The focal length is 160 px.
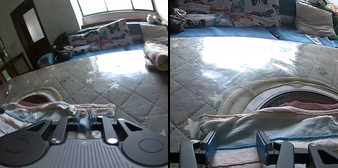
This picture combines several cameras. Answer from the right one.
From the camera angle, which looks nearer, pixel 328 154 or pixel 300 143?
pixel 328 154

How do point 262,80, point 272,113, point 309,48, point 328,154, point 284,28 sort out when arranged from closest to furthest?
1. point 328,154
2. point 272,113
3. point 262,80
4. point 309,48
5. point 284,28

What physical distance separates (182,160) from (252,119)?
0.122 m

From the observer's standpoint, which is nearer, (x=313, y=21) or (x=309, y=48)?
(x=309, y=48)

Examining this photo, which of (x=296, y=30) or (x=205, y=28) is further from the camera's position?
(x=296, y=30)

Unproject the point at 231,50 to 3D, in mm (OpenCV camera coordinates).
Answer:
(-50, -76, 356)

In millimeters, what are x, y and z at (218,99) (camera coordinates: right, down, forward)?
(-52, 22, 226)

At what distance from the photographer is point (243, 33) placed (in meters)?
1.399

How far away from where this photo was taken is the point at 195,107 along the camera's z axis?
0.205m

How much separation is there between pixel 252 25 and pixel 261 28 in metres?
0.095

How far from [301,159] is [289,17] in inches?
80.92

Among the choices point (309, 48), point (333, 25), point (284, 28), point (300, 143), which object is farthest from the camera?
point (333, 25)

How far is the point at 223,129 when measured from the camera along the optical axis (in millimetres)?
171

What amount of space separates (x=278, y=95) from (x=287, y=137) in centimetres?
9.3

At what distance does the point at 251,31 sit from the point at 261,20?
0.277 meters

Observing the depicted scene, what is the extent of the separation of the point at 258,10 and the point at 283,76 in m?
1.572

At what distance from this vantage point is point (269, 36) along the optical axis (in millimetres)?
1462

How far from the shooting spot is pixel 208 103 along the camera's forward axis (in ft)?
0.707

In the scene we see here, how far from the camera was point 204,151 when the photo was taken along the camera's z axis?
0.097 meters

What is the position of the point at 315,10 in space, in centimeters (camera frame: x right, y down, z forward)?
(82.5, -96.0, 182.7)

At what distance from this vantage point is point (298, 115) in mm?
213

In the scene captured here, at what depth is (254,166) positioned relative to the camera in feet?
0.459

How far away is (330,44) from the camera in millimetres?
1609
